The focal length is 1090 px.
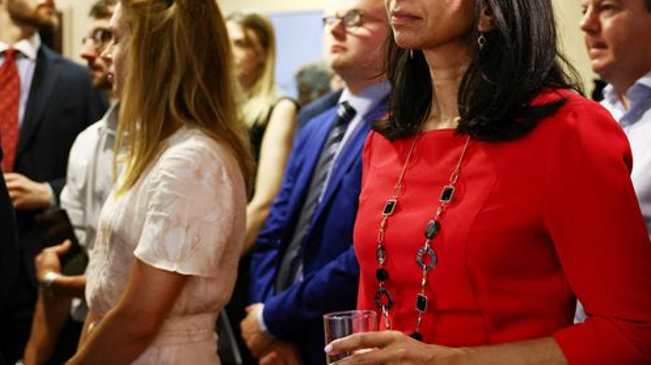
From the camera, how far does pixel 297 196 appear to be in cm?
295

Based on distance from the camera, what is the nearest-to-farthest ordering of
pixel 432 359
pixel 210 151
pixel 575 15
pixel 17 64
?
pixel 432 359 → pixel 210 151 → pixel 17 64 → pixel 575 15

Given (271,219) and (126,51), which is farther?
(271,219)

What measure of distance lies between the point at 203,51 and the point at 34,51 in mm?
1821

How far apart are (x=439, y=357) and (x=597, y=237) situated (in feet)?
0.90

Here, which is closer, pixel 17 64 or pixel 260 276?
pixel 260 276

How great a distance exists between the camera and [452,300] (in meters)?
1.55

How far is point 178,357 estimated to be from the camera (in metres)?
2.17

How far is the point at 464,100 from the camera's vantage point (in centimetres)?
165

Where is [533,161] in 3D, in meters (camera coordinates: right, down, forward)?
(0.30, -0.03, 1.53)

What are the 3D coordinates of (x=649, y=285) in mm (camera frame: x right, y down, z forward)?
(450, 144, 1500)

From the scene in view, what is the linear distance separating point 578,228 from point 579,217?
0.01 meters

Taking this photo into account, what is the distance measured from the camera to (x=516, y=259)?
5.01 feet

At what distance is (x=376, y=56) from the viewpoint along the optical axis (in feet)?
9.66

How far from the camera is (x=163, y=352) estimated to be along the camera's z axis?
2164 millimetres

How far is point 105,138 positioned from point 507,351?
1.75 meters

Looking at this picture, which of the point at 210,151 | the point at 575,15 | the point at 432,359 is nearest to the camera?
the point at 432,359

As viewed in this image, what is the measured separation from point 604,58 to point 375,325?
4.56 feet

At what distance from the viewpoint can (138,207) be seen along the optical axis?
2.18m

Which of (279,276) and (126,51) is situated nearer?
(126,51)

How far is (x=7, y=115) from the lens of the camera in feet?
12.5

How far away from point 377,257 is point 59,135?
2.30 meters

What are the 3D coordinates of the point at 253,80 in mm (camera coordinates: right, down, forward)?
(-278, -395, 4237)
